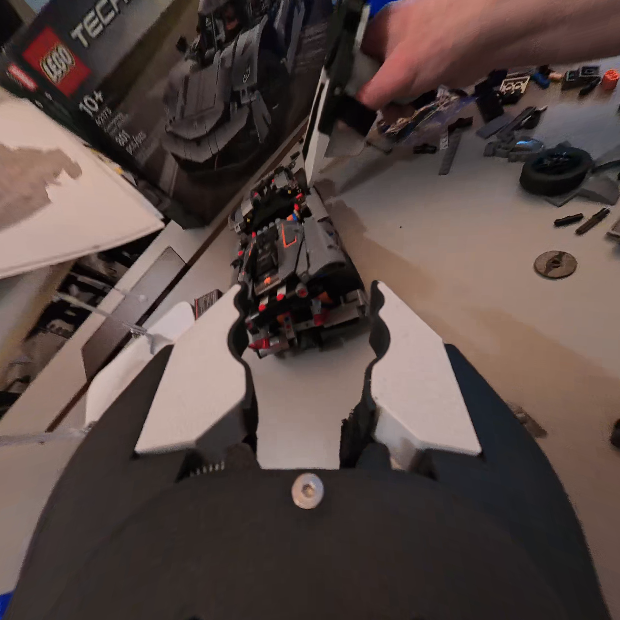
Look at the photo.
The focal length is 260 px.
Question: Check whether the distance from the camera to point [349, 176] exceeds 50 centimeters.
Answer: no

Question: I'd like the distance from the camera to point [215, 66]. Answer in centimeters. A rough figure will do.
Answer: ~35 centimeters

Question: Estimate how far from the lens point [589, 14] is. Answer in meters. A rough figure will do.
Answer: ~0.17 meters

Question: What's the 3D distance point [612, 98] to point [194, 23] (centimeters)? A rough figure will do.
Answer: ~45 centimeters

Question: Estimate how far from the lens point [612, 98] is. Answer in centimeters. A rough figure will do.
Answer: ~23 centimeters

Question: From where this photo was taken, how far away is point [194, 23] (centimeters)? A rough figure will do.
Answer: ~32 centimeters

